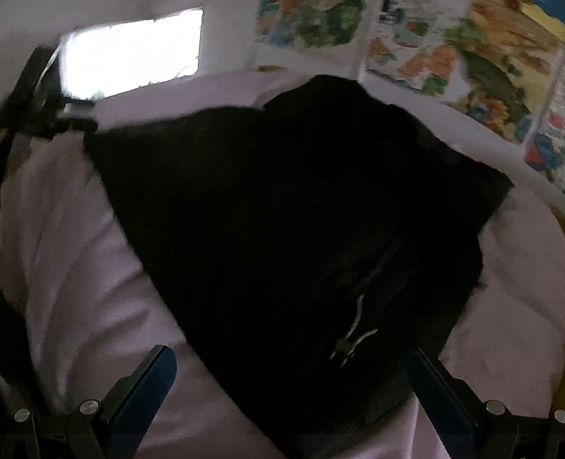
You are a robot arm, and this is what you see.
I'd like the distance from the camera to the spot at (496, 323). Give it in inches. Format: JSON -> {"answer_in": 8.9}
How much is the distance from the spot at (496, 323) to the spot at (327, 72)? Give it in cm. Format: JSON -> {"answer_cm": 90.6}
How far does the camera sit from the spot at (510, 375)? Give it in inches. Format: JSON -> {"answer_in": 7.0}
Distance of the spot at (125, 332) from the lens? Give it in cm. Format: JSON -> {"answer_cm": 18.6}
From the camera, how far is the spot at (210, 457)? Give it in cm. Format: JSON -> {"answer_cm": 13.1}
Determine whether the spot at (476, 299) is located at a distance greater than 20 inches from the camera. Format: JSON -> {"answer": false}
